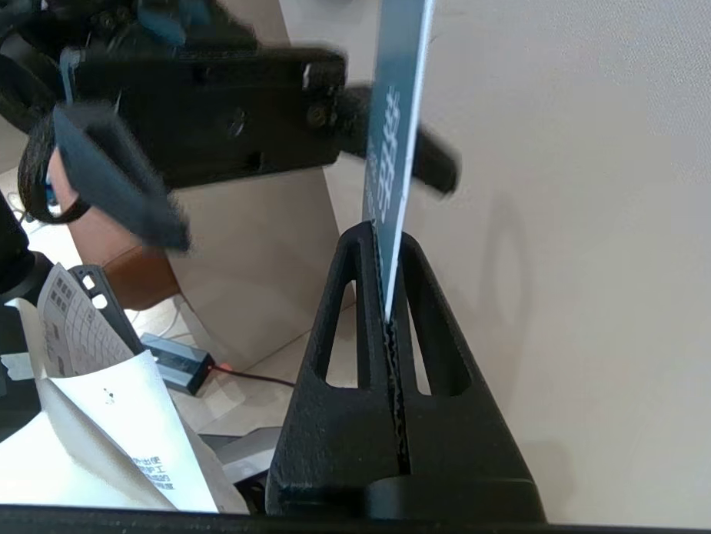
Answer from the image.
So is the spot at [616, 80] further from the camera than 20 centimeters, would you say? yep
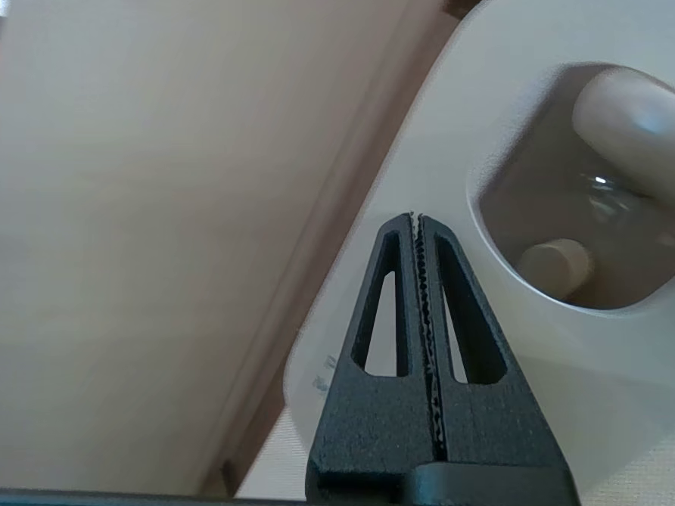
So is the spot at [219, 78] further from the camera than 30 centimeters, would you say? yep
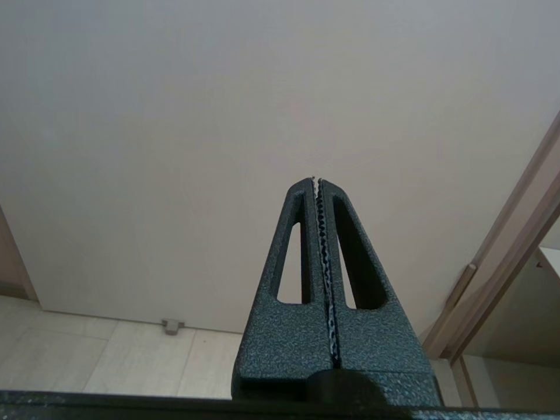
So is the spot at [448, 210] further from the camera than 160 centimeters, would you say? nope
